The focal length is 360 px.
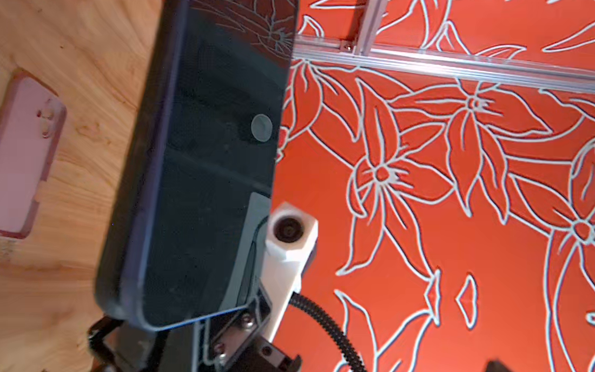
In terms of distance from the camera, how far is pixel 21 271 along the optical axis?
39.5 cm

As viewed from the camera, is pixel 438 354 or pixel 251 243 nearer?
pixel 251 243

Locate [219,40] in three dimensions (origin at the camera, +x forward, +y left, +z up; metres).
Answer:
(0.127, 0.028, 0.048)

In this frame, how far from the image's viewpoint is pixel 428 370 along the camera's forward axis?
0.649m

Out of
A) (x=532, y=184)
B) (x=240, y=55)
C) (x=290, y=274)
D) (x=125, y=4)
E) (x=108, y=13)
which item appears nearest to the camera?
(x=240, y=55)

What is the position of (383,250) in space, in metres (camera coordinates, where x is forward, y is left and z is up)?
(0.692, -0.162, -0.112)

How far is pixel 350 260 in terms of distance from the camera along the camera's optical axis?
688mm

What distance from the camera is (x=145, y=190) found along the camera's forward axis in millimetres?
111

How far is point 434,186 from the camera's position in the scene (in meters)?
0.719

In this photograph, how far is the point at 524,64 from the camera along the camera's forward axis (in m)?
0.749

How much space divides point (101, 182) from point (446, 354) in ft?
2.067

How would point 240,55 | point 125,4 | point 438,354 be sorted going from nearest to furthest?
1. point 240,55
2. point 125,4
3. point 438,354

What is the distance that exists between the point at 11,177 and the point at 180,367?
31.9 cm

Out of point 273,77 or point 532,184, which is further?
point 532,184

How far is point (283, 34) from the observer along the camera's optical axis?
0.522ft

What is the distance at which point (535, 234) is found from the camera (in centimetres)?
70.1

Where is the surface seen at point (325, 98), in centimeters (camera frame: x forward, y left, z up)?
(75.6, -5.8, 17.3)

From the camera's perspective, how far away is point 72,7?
0.422 m

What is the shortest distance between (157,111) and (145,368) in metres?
0.115

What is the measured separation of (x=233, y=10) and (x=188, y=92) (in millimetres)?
37

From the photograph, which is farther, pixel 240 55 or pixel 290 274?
pixel 290 274

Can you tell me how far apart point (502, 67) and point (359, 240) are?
0.450 metres

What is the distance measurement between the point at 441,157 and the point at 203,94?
2.255ft
